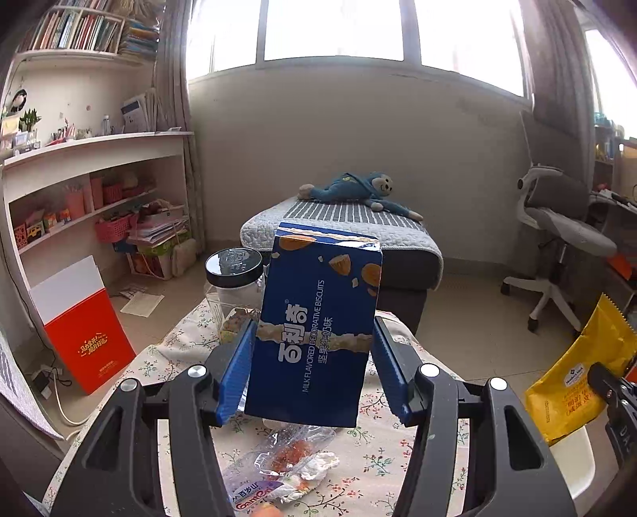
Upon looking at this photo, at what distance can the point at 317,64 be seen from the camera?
0.91 meters

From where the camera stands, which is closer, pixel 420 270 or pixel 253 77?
pixel 420 270

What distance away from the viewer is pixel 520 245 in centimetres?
104.7

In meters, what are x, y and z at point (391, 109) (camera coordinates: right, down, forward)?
(0.366, -0.726, 0.958)

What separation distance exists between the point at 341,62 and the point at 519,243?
54.16 inches

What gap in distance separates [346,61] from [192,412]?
1324mm

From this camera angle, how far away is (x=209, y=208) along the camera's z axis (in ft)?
4.31

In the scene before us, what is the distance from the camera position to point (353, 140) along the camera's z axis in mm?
1056

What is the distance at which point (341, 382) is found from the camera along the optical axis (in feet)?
0.34

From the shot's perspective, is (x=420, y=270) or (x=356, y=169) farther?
(x=356, y=169)

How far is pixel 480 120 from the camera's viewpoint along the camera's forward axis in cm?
87.3

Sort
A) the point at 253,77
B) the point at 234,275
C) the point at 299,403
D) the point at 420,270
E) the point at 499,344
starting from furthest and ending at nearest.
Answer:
the point at 253,77
the point at 499,344
the point at 420,270
the point at 234,275
the point at 299,403

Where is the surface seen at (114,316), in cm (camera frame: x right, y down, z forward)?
(-60.9, 16.2, 55.9)

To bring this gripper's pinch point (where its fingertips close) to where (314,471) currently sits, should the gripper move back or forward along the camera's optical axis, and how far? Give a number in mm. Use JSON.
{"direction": "forward", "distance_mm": 70}

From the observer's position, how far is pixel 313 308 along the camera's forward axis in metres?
0.11

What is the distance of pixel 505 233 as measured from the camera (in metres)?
1.08

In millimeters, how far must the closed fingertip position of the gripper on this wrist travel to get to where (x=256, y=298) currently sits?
245

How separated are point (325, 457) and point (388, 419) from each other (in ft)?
0.38

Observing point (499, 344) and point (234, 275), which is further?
point (499, 344)

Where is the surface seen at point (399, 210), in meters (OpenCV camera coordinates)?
(0.284, -0.177, 0.774)

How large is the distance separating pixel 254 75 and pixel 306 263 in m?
1.33

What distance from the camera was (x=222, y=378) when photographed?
7.1 centimetres

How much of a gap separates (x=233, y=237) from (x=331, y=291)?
1357mm

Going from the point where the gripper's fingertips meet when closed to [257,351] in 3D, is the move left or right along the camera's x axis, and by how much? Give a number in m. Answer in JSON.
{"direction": "left", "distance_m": 0.025}

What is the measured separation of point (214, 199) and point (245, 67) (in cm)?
77.3

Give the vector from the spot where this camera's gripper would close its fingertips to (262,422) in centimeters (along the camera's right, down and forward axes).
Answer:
(-7.0, 18.4, 15.3)

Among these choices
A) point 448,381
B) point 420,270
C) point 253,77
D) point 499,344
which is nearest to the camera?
point 448,381
